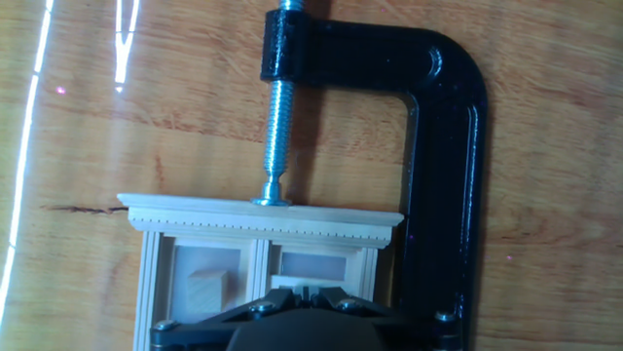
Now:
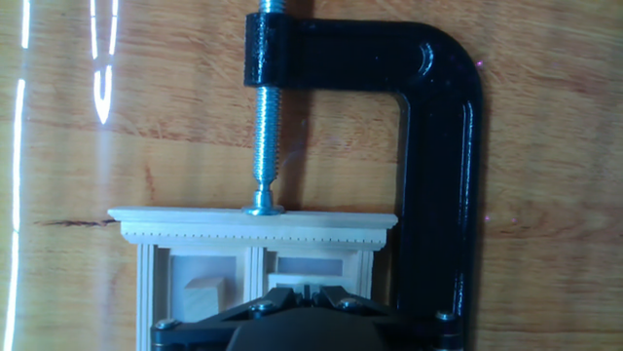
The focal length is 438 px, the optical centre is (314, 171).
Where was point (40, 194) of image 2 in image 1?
[48, 178]
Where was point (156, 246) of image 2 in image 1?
[162, 234]
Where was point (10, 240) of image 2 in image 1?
[10, 222]
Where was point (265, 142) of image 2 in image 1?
[277, 135]
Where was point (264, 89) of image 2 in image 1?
[279, 82]
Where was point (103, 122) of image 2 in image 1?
[118, 110]
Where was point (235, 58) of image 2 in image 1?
[251, 56]
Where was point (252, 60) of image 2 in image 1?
[270, 55]
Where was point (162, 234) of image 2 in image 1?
[169, 221]
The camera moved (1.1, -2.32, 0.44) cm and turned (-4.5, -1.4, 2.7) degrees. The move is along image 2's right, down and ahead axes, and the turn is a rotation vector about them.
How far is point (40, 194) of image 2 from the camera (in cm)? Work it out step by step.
Same point in image 1: (48, 178)
Lens distortion: small
Corrected for the turn = (48, 178) rotated by (4.5, 1.4, -2.7) degrees = (62, 156)
Parallax in y = 156 - 194 = -38 px
Pixels from centre = 156 - 171 = -15 px
Depth = (focal length * move down - pixels from centre * move ahead) / parallax = (438 * (-2.32) - (-15) * 0.44) / (-38) = (-1016.16 - (-6.6)) / (-38) = -1009.56 / (-38) = 26.6 cm
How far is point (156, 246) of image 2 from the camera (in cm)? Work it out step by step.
Same point in image 1: (162, 234)
Lens distortion: small
Corrected for the turn = (162, 234) rotated by (4.5, 1.4, -2.7) degrees = (177, 206)
Parallax in y = 206 - 246 = -40 px
Pixels from centre = 206 - 171 = 35 px
Depth = (focal length * move down - pixels from centre * move ahead) / parallax = (438 * (-2.32) - 35 * 0.44) / (-40) = (-1016.16 - 15.4) / (-40) = -1031.56 / (-40) = 25.8 cm
